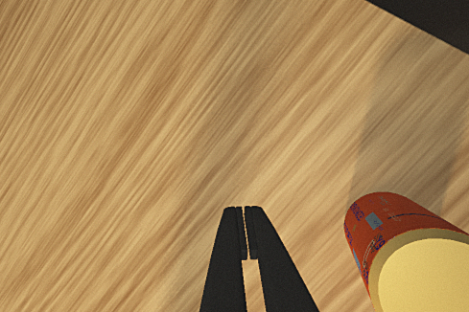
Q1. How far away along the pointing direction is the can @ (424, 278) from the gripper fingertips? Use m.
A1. 0.008 meters.

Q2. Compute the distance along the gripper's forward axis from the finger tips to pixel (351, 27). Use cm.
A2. 19.5 centimeters.

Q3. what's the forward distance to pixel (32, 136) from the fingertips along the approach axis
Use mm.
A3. 286 millimeters.

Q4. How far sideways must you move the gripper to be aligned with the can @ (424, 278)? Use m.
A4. Right 0.104 meters.

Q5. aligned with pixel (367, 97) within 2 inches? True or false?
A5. False.

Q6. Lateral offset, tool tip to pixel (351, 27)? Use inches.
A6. Right 5.2 inches.

